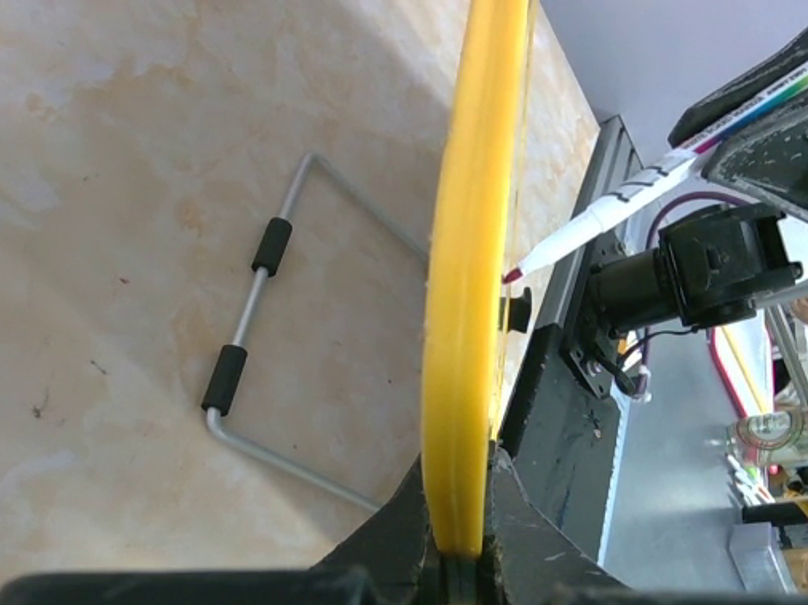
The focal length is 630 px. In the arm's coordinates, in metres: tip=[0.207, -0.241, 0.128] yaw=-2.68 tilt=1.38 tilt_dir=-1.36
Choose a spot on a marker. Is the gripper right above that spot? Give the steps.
Marker: at (676, 166)
Where the gripper would land: (200, 519)
Gap right in the image ≈ 0.048 m
Gap up in the image ≈ 0.097 m
Image right, in the arm's axes = (cos(yaw), sin(yaw)) = (cos(-2.68), sin(-2.68)) = (-0.895, -0.445)
Image up, in the arm's axes = (-sin(yaw), cos(yaw)) = (0.445, -0.895)
Move = gap right × image right + gap up × image up = 0.048 × (-0.895, -0.445) + 0.097 × (0.445, -0.895) = (0.000, -0.108) m
New position = tip + move = (0.207, -0.241) + (0.000, -0.108) = (0.207, -0.349) m
Length of the move = √(0.000² + (-0.108)²) = 0.108 m
Lined up (within 0.02 m)? 0.108 ≥ 0.02, so no
